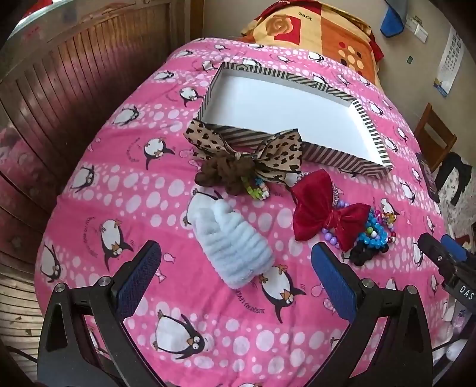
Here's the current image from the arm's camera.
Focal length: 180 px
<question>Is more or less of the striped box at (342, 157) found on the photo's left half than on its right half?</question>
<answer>less</answer>
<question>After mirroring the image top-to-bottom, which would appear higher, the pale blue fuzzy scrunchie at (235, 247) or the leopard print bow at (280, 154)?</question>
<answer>the pale blue fuzzy scrunchie</answer>
